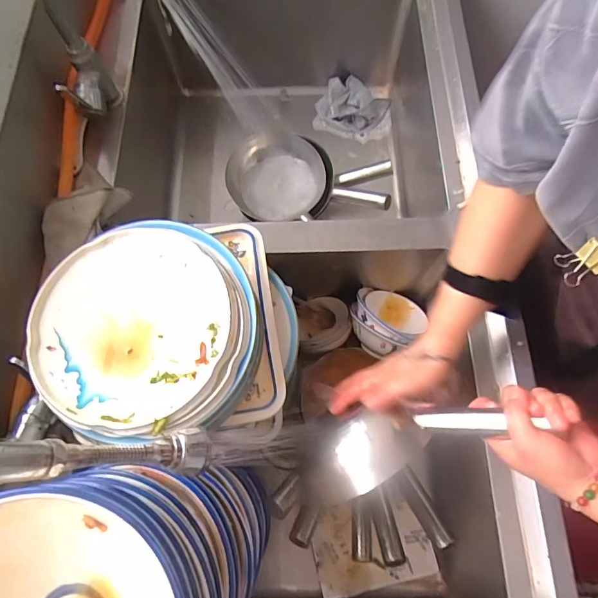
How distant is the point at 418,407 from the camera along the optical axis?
0.472 metres

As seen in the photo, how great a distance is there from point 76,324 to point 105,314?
0.031m

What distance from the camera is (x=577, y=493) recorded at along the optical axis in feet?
1.214

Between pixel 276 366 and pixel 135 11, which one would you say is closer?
pixel 276 366

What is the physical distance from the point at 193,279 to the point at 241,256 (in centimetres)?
10.4

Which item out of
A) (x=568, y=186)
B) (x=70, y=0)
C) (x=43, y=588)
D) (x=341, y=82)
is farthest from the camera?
(x=341, y=82)

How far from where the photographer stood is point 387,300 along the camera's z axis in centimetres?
76.2

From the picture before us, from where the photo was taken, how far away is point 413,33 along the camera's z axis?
86.7 cm

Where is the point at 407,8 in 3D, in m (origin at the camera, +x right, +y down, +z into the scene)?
(0.215, -0.575, 0.811)

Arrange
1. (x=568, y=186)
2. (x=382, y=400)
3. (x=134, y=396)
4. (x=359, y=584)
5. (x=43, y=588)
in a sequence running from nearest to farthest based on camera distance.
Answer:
(x=568, y=186) < (x=43, y=588) < (x=134, y=396) < (x=382, y=400) < (x=359, y=584)

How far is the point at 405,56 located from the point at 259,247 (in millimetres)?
672

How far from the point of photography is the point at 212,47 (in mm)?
546

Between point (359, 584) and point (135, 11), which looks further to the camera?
point (135, 11)

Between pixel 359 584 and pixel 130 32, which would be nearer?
pixel 359 584

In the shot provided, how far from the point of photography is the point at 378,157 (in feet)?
3.003

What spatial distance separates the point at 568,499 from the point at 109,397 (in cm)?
45.1

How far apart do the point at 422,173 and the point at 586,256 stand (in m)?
0.574

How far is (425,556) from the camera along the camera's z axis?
2.203 feet

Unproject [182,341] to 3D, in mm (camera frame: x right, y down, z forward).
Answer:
(-124, 45, 436)

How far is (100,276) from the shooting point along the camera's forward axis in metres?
0.458

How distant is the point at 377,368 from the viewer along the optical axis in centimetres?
49.5

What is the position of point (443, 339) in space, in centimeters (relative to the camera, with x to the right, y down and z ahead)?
(16.1, 4.5, 45.4)
